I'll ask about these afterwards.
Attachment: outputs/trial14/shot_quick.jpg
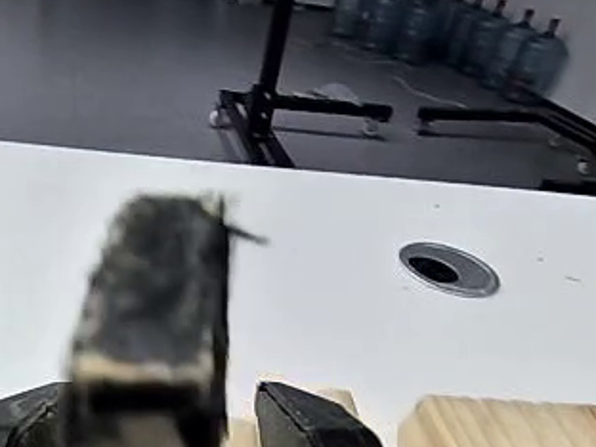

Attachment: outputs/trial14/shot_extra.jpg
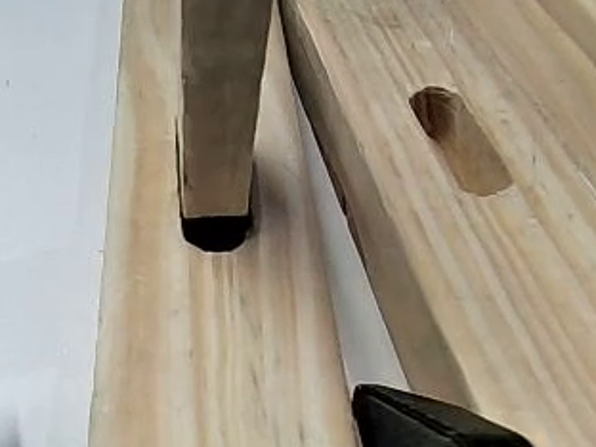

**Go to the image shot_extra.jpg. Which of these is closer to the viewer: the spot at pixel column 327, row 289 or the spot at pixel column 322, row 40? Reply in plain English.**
The spot at pixel column 327, row 289, by the look of it.

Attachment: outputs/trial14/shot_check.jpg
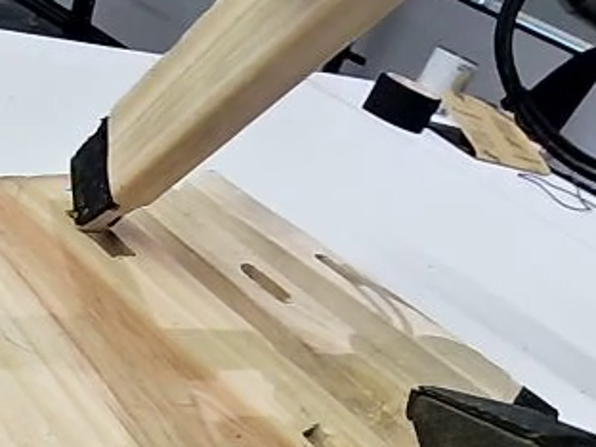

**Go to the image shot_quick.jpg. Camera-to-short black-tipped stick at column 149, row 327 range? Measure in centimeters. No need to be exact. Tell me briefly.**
7 centimetres or so.

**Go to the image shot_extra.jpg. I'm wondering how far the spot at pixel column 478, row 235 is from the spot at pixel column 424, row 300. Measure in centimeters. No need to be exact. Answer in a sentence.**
My estimate is 2 centimetres.

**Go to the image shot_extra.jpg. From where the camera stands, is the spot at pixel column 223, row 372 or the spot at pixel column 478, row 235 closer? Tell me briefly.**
Going with the spot at pixel column 223, row 372.

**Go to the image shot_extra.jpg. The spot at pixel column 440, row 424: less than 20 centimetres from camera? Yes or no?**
Yes

